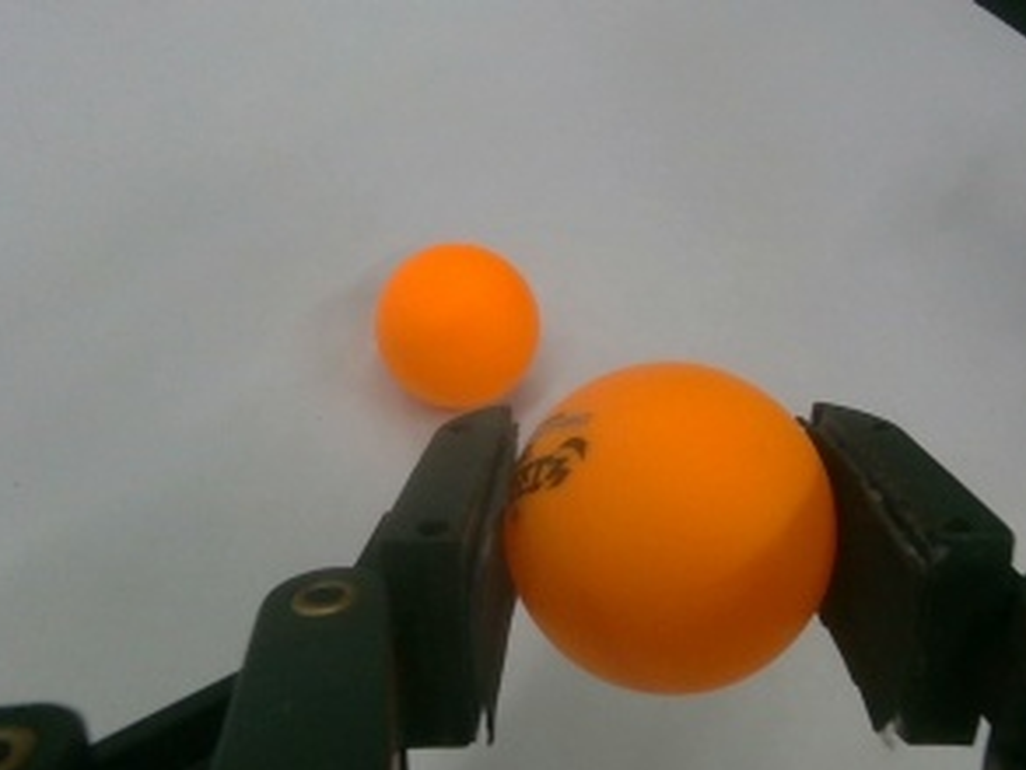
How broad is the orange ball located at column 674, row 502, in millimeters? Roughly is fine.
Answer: 34
